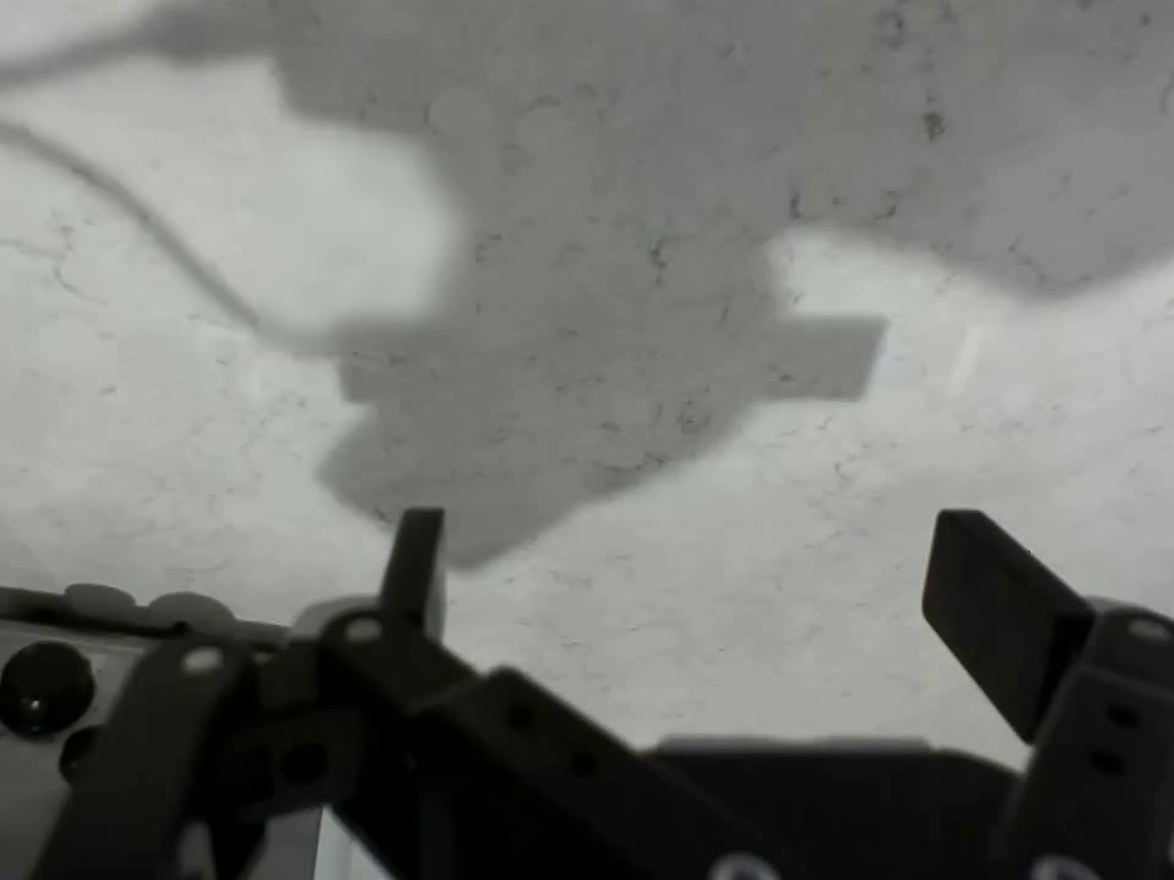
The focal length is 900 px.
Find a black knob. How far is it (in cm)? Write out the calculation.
Position in the image: (44, 698)
Edge pixels: (34, 644), (52, 733)
Apparent span = √((52 − 34)² + (733 − 644)²) = 91 px
True span ≈ 3.0 cm
Depth = focal length × true span ÷ apparent span = 900 × 3.0 ÷ 91 = 29.7 cm
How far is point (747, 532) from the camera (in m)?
0.337
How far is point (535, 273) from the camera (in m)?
0.256
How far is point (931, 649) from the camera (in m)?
0.396
